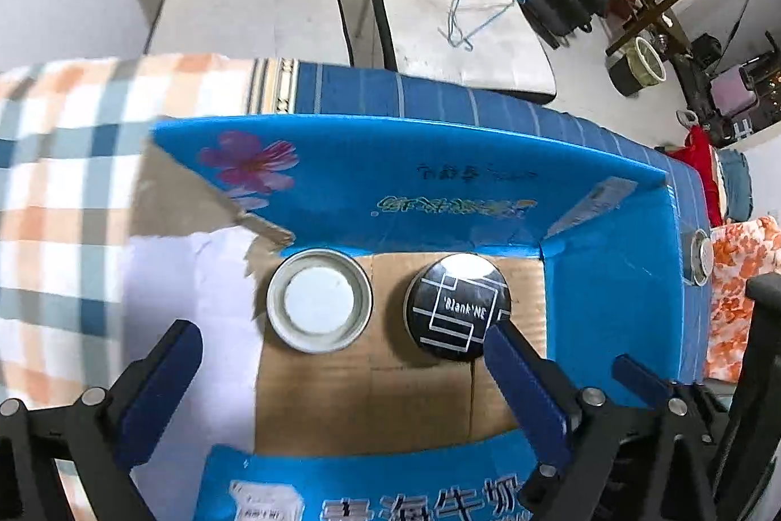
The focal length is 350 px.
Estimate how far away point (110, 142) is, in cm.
23.5
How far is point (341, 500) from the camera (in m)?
0.174
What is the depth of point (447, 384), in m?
0.232
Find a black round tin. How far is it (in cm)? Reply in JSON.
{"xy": [458, 306], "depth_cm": 21.6}
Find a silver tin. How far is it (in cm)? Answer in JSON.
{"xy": [318, 299], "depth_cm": 20.8}
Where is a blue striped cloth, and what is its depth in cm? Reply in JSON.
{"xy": [452, 101], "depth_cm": 27.1}
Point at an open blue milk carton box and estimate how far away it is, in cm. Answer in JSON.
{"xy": [481, 198], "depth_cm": 18.9}
